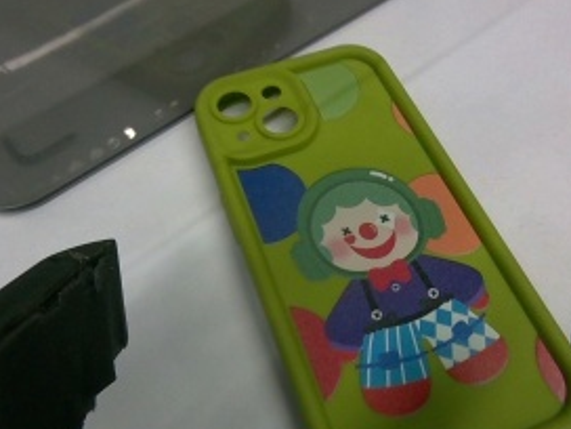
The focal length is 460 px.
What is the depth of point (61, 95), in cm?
15.1
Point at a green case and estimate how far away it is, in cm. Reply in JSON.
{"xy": [437, 373], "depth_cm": 12.3}
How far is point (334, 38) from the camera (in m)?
0.197
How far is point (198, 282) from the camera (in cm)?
14.7
